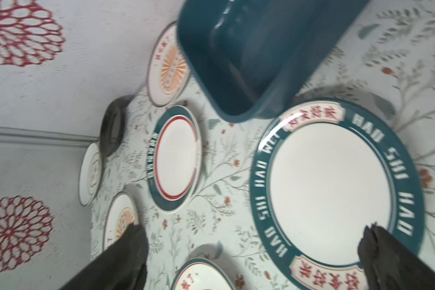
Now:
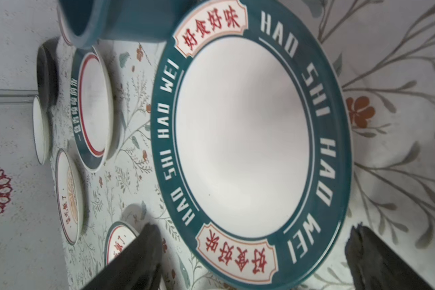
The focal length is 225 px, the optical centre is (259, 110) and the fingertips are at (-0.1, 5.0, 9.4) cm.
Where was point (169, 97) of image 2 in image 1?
[267, 157]
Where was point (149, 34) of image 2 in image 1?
[263, 115]
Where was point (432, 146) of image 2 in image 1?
out of view
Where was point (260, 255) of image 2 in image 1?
[352, 277]
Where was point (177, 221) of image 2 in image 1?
[271, 254]
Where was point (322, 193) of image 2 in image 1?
[403, 228]
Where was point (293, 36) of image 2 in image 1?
[380, 130]
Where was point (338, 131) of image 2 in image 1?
[414, 188]
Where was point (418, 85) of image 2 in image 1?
out of view
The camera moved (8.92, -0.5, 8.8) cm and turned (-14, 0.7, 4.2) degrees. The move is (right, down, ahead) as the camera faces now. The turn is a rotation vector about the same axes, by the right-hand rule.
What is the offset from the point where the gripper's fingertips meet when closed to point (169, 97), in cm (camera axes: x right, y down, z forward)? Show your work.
Match in image 1: (267, 157)
Lens distortion: small
Without the rotation = (267, 157) rotated by (14, -0.7, -4.2) degrees = (265, 101)
Shift in x = 265 − 169 = 96 px
Pixels from centre = 265 − 259 = 6 px
Depth = (focal length × move right − pixels from centre × move ahead) / shift = (225 × 8.92 − 6 × 8.8) / 96 = (2007 − 52.8) / 96 = 1954.2 / 96 = 20.4 cm
Right of the camera = (x − centre x) × depth / focal length = (169 − 259) × 20.4 / 225 = -8.2 cm
Down from the camera = (y − centre y) × depth / focal length = (97 − 110) × 20.4 / 225 = -1.2 cm
From the fingertips = (right, down, depth) − fingertips = (-8.2, -1.2, 20.4) − (-0.1, 5.0, 9.4) = (-8.1, -6.2, 11.0) cm
Would closing now pinch that exact spot? no
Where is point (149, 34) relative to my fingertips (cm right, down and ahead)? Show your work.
Match in image 1: (263, 115)
Lens distortion: small
Without the rotation = (263, 115) rotated by (14, -0.7, -4.2) degrees = (259, 59)
Shift in x = 259 − 149 = 110 px
Pixels from centre = 259 − 259 = 0 px
Depth = (focal length × move right − pixels from centre × move ahead) / shift = (225 × 8.92 − 0 × 8.8) / 110 = (2007 − 0) / 110 = 2007 / 110 = 18.2 cm
Right of the camera ≈ -8.9 cm
Down from the camera ≈ -5.8 cm
From the fingertips = (right, down, depth) − fingertips = (-8.9, -5.8, 18.2) − (-0.1, 5.0, 9.4) = (-8.8, -10.8, 8.8) cm
Would closing now pinch that exact spot? no
